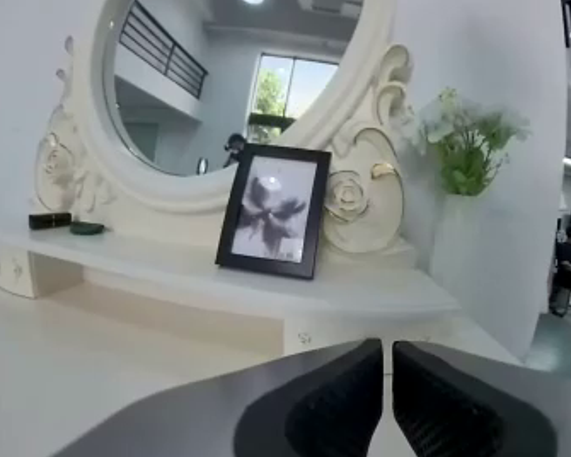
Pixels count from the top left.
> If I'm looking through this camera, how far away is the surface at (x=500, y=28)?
roughly 11.0 in
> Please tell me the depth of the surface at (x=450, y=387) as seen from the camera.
roughly 2.2 in
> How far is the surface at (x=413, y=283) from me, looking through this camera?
roughly 11.2 in
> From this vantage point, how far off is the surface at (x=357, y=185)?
roughly 12.7 in
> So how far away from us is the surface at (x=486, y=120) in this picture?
roughly 8.9 in
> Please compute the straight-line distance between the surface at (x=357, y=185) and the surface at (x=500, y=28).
roughly 16.7 in
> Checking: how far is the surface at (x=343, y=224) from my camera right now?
roughly 13.4 in
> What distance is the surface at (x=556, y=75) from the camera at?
roughly 10.4 in
